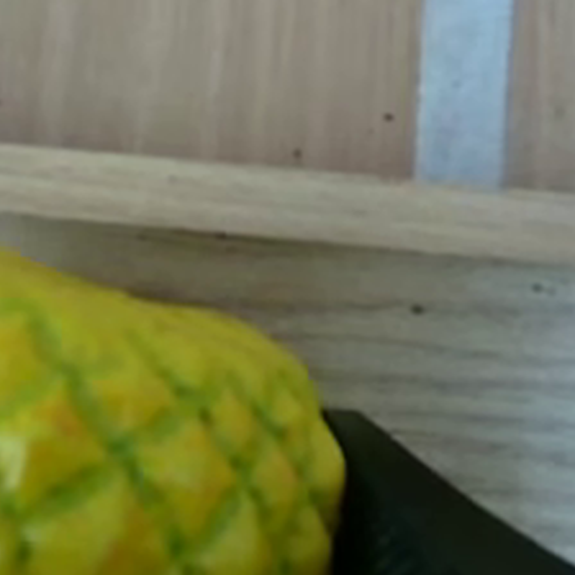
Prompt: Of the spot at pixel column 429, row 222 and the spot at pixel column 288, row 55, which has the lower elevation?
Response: spot at pixel column 288, row 55

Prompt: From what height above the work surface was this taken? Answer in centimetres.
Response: 14.1

